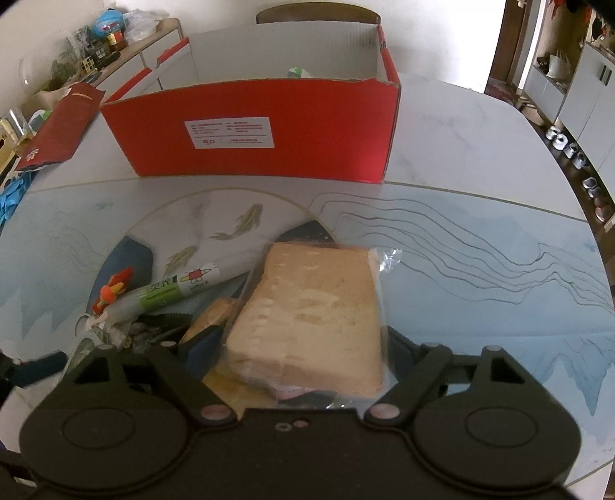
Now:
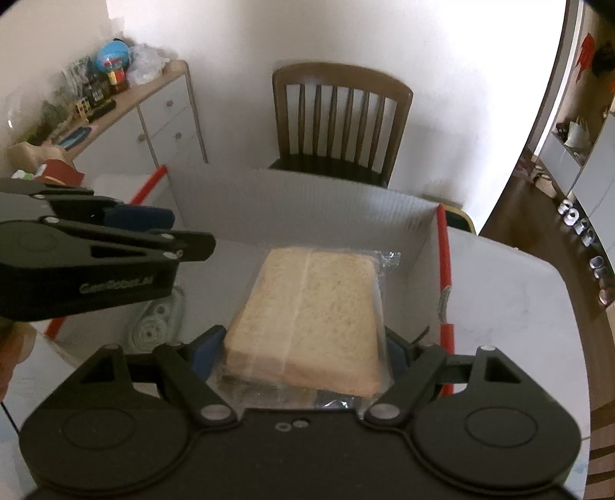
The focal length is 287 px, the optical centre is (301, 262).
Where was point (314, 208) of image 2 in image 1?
[293, 42]
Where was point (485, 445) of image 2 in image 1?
on the gripper
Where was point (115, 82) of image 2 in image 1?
[115, 42]
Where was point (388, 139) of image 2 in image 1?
hidden
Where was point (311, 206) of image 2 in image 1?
[291, 41]
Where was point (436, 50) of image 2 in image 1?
out of view
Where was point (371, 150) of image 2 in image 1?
hidden
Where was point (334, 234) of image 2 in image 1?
[310, 59]
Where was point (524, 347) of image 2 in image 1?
[486, 133]
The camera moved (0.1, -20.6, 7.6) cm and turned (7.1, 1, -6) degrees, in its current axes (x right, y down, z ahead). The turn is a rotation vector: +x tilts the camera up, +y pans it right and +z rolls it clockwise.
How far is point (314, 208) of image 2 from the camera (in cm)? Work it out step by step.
In image 1: (293, 42)
Lens distortion: too large to triangulate
Estimated depth ≈ 26.1 cm
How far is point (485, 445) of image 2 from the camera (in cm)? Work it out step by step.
In image 1: it moves with the camera, so can't triangulate
Estimated depth ≈ 3.9 cm
